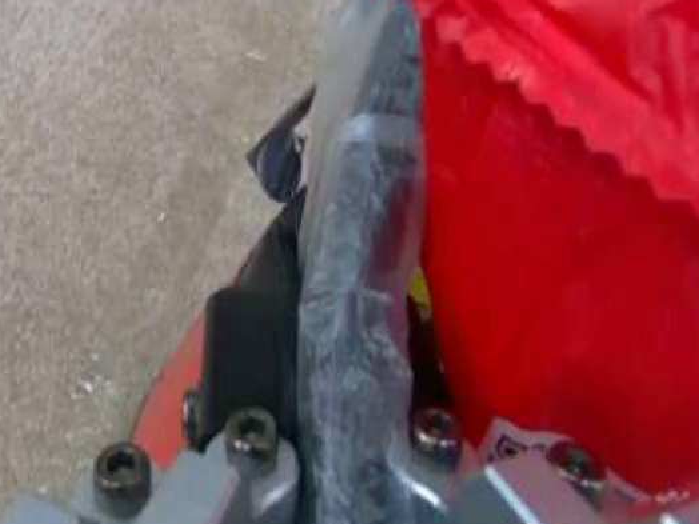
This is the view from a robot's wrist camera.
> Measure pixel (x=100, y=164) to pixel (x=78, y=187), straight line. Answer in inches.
about 1.0 in
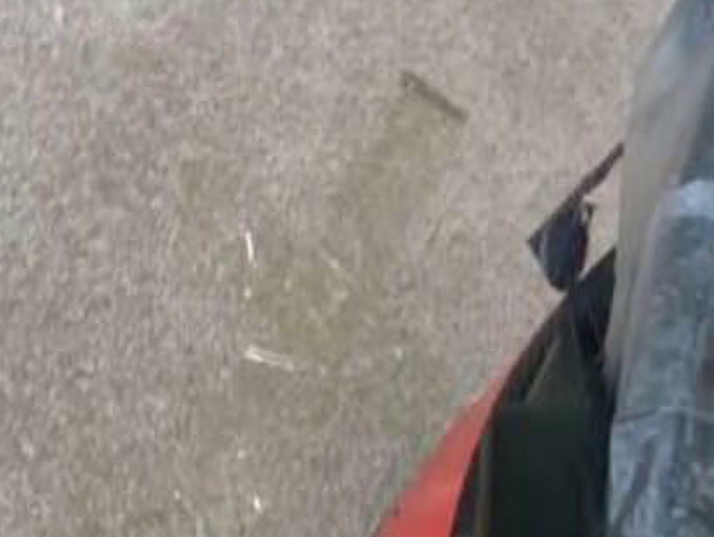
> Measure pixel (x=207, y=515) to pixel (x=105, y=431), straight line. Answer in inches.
about 2.1 in
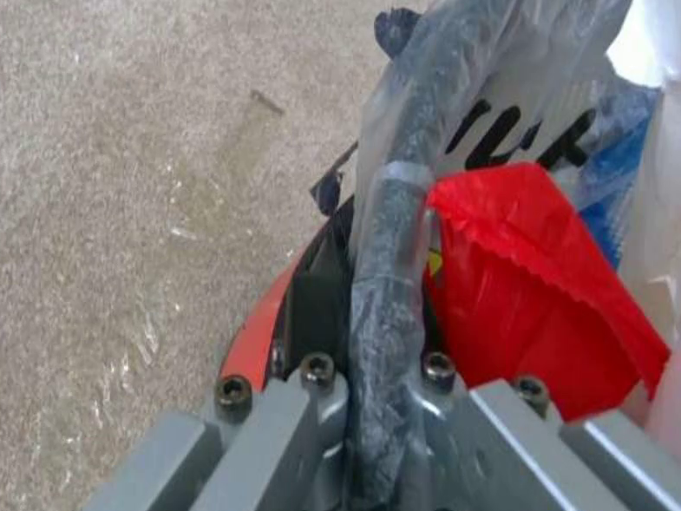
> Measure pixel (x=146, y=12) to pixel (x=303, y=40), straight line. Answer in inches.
about 7.7 in
